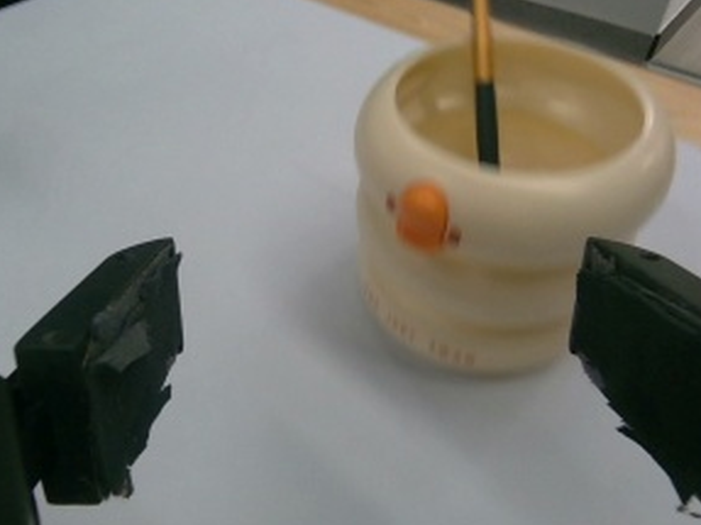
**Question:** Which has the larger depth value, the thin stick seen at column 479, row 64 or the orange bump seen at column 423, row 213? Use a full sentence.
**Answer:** From the camera's viewpoint, the farther of the thin stick seen at column 479, row 64 and the orange bump seen at column 423, row 213 is the thin stick.

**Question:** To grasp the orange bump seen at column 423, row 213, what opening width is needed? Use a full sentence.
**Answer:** The orange bump seen at column 423, row 213 is approximately 16 mm in width.

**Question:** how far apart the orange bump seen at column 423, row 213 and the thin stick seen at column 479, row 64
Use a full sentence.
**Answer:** As the crow flies, the orange bump seen at column 423, row 213 to the thin stick seen at column 479, row 64 is 77 mm.

